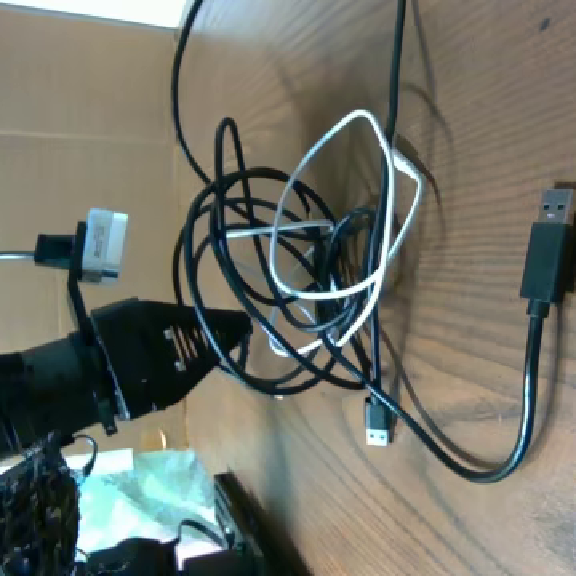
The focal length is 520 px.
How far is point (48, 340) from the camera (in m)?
0.924
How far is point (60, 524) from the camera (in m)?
0.094
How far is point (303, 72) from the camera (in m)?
0.393
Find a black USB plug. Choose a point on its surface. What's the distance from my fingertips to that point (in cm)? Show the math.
Where the fingertips would meet: pixel (310, 476), depth ≈ 9.5 cm
Black USB plug: pixel (552, 232), depth ≈ 17.4 cm
Ahead = object depth − fingertip depth = 17.4 − 9.5 = 7.9 cm
Right of the fingertips ≈ 8.1 cm
Down from the fingertips ≈ -5.3 cm
Total distance = √(ahead² + right² + down²) = √(7.9² + 8.1² + (-5.3)²) = 12.5 cm
